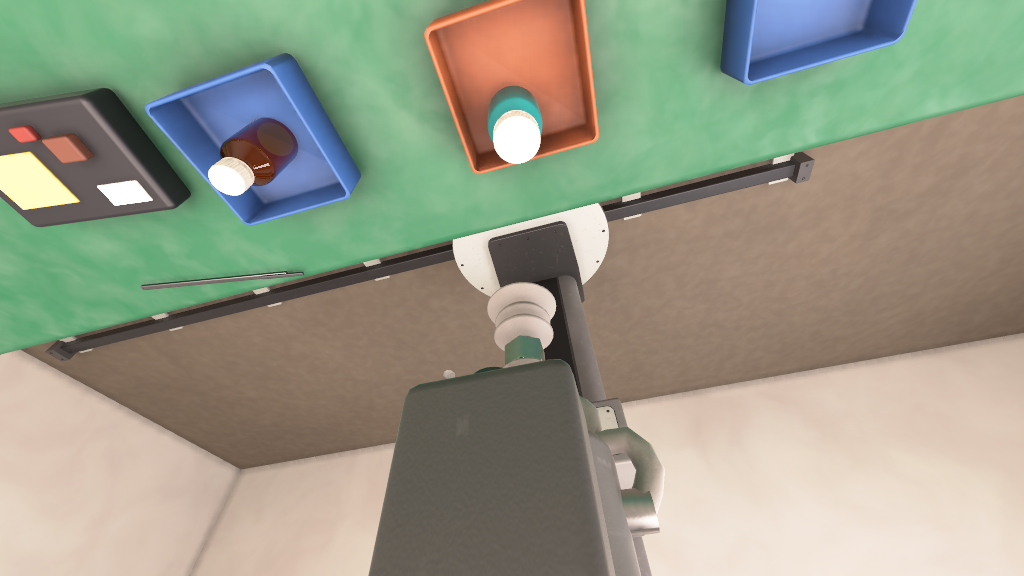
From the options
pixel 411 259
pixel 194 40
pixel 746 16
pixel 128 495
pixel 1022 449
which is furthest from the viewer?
pixel 128 495

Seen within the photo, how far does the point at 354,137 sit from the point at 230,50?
93mm

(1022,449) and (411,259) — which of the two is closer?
(411,259)

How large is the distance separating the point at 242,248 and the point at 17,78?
0.580 feet

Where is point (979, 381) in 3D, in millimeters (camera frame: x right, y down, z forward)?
(2128, 426, 1697)

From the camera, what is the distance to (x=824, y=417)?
5.765ft

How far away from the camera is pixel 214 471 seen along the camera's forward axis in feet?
7.419

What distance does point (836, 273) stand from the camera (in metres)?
1.488

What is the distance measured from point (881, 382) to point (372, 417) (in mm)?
2586

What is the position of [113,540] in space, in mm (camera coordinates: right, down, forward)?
(-1866, 1182, 1746)

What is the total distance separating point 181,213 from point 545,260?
0.810 meters

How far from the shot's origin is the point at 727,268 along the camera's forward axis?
1.448m

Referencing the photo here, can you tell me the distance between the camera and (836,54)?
0.251m

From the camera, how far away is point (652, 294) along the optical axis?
1.525 m

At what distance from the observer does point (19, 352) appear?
1.587m

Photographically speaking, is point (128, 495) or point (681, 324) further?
point (128, 495)

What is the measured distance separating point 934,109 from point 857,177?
1202 millimetres

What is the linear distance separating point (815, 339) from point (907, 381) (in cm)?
49.0

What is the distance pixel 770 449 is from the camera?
5.645 ft

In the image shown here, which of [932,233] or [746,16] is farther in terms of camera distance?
[932,233]

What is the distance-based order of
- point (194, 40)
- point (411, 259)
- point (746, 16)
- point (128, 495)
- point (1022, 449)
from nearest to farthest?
point (746, 16)
point (194, 40)
point (411, 259)
point (1022, 449)
point (128, 495)

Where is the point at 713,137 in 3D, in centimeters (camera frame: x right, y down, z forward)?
(17.3, -12.9, 32.0)

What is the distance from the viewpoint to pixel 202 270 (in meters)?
0.391
